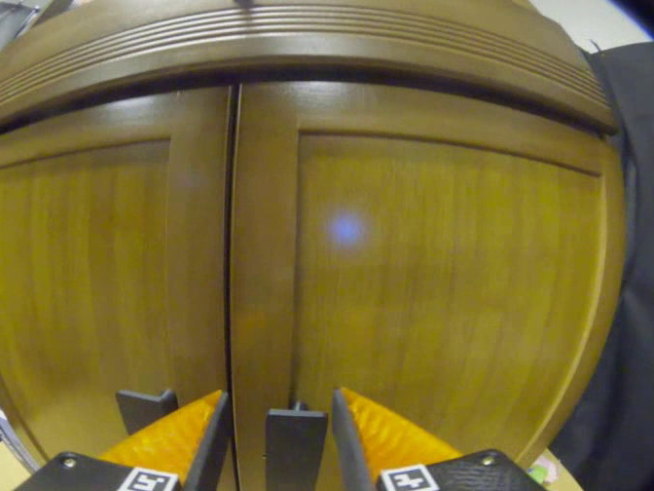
the stiff wooden door at (434, 295) depth estimate	15 cm
the spot at pixel (353, 120) depth estimate	14 cm
the spot at pixel (365, 264) depth	15 cm
nearer item, the spot at pixel (62, 169) vs the spot at pixel (152, 459)	the spot at pixel (152, 459)
the spot at pixel (112, 343) camera distance	15 cm
estimated depth of the spot at pixel (158, 383)	15 cm
the spot at pixel (247, 349) distance to camera	15 cm
